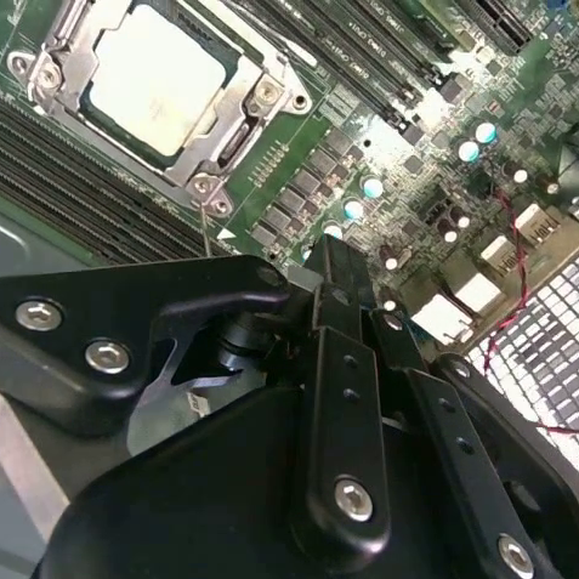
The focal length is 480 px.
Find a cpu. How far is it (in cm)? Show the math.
Pixel: (153, 79)
Edges: (118, 124), (185, 33)
Size in the image = sqrt((185 - 118)^2 + (124 - 33)^2) = 113 px
True size: about 4.4 cm
Depth = focal length * true size / size in the image = 480 * 4.4 / 113 = 18.7 cm
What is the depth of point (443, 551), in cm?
6.8
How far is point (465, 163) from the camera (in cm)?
20.7
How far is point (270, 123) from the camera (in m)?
0.198
